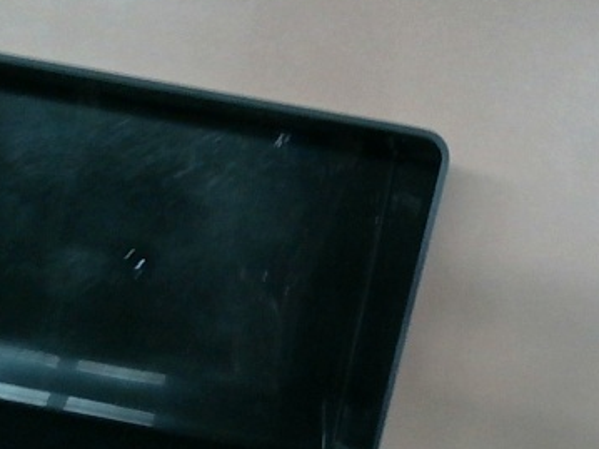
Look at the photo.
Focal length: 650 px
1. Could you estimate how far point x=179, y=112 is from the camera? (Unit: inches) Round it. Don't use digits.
Sixteen inches
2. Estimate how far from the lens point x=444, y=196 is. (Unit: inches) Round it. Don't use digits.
Sixteen inches
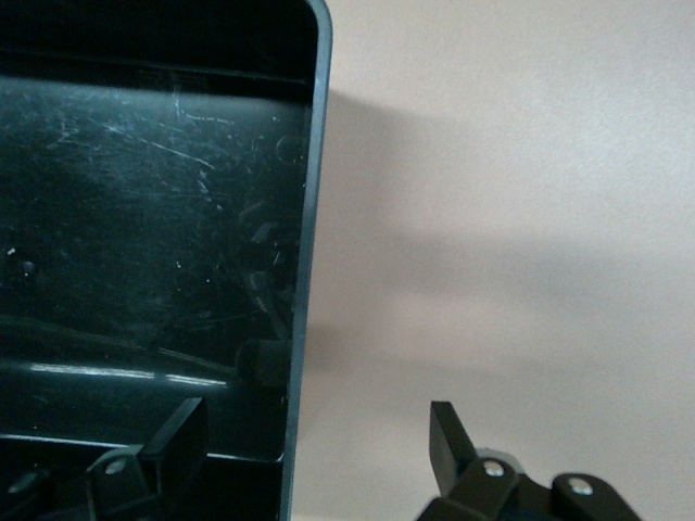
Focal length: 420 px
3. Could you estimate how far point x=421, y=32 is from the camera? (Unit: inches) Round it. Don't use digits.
Eight inches
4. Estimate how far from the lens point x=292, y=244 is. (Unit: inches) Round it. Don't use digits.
Nine inches
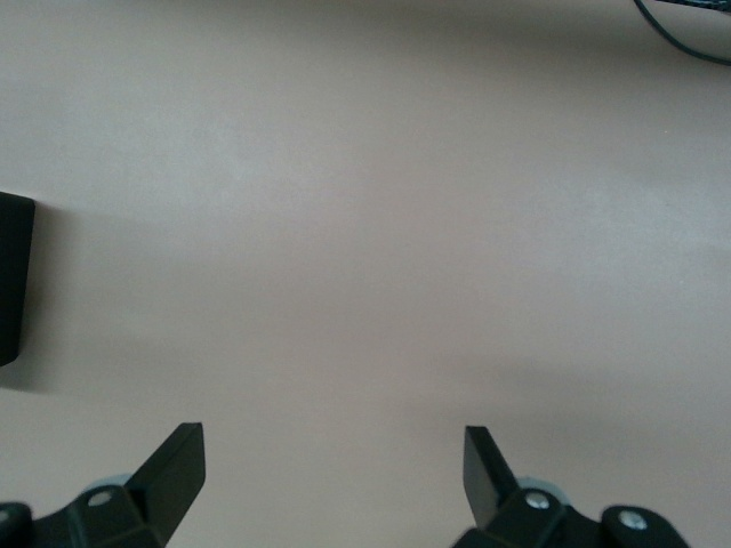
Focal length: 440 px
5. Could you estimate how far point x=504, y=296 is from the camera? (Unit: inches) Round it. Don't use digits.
Twenty-three inches
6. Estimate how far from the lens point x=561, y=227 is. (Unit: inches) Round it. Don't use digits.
Twenty-two inches
